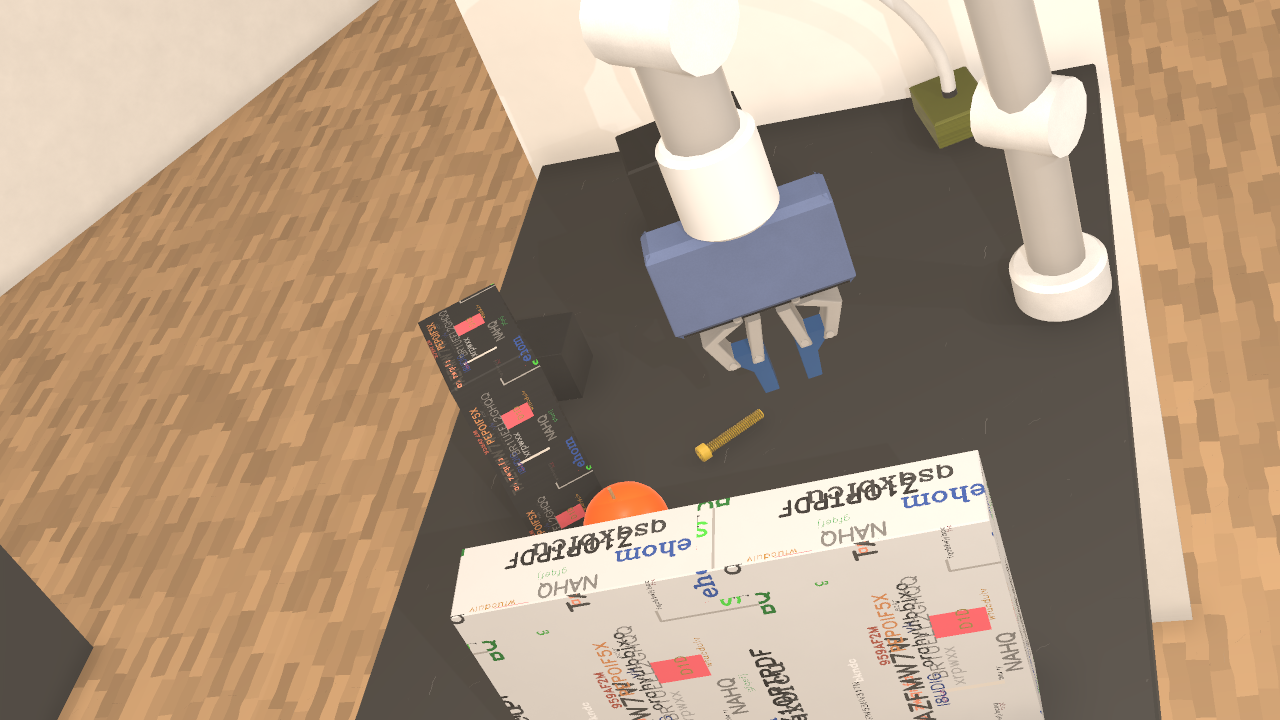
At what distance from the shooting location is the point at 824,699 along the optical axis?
0.862 meters

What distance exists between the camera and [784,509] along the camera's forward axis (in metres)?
0.806

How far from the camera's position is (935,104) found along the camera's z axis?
1.311 meters

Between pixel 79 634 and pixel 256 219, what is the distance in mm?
1139

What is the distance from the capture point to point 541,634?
2.737 feet

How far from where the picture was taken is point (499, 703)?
1019mm

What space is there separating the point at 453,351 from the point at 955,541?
408 mm

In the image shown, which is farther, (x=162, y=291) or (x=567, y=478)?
(x=162, y=291)

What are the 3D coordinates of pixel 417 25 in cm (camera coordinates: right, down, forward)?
(-53.9, -81.1, 371.0)

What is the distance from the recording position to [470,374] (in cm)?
101.9

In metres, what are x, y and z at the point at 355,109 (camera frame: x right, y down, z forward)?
(-0.649, -0.571, 3.492)

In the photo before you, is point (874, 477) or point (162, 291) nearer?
point (874, 477)

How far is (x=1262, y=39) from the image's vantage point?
8.497 feet

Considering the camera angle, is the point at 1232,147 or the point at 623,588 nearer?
the point at 623,588

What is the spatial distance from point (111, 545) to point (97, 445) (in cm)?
30.2

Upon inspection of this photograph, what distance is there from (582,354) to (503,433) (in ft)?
0.658

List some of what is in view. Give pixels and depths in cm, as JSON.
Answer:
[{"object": "box", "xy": [512, 410], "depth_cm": 103.9}]

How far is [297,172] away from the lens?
11.030ft
